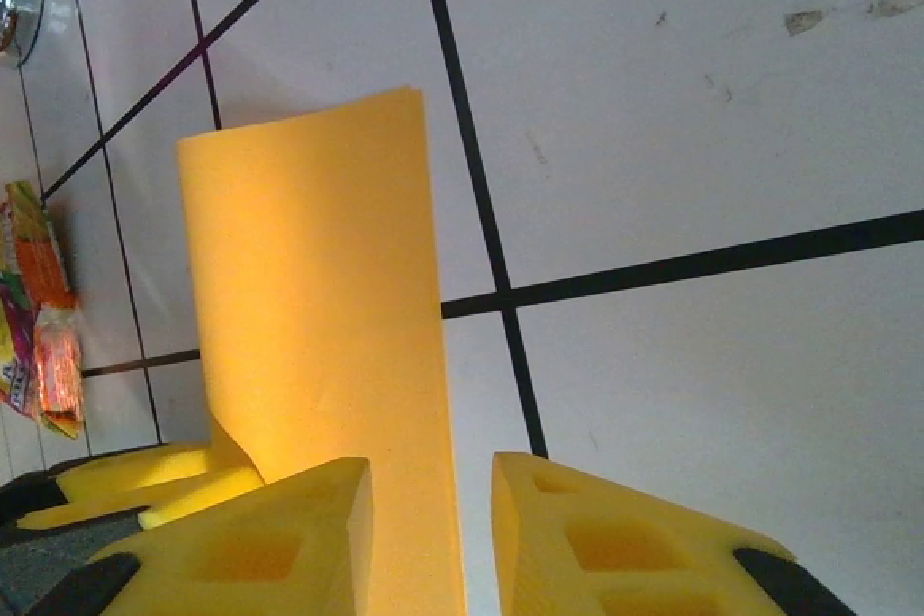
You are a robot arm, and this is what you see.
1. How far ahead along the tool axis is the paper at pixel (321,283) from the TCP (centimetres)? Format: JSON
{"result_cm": 8}
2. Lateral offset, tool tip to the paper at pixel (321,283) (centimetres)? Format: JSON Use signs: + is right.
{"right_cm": -3}
